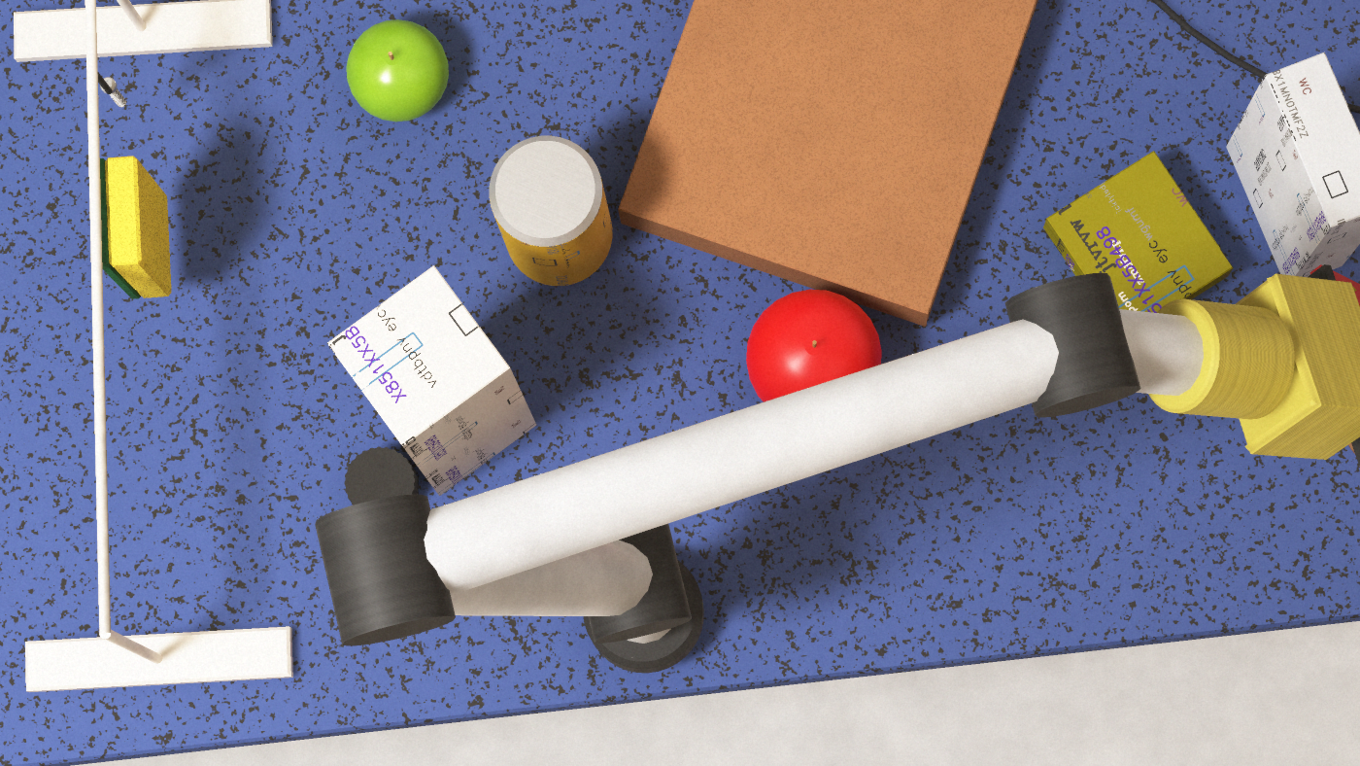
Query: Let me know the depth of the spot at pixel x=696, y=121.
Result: 2.00 m
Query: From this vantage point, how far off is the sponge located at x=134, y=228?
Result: 1.88 m
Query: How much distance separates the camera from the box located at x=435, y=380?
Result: 1.82 m
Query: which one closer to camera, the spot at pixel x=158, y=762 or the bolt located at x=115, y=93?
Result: The bolt located at x=115, y=93
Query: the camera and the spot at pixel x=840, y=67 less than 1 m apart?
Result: No
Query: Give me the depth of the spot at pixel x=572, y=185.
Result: 1.92 m
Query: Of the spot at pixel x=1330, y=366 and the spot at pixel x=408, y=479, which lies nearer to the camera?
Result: The spot at pixel x=1330, y=366
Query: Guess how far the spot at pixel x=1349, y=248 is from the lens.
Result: 1.96 m
